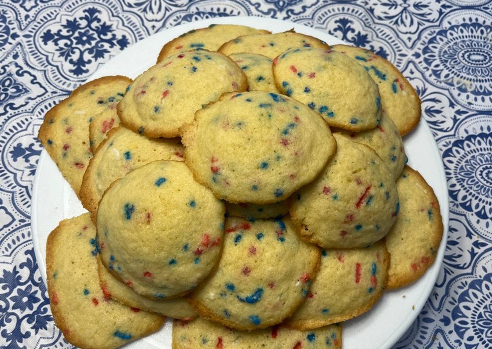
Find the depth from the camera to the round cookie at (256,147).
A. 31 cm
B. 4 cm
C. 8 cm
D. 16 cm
A
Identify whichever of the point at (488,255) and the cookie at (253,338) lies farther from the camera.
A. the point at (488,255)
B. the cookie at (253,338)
A
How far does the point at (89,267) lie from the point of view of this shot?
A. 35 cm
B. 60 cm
A
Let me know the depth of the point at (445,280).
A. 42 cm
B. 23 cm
A
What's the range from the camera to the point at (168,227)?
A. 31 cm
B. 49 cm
A
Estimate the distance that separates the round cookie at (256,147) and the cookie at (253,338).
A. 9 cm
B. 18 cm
A
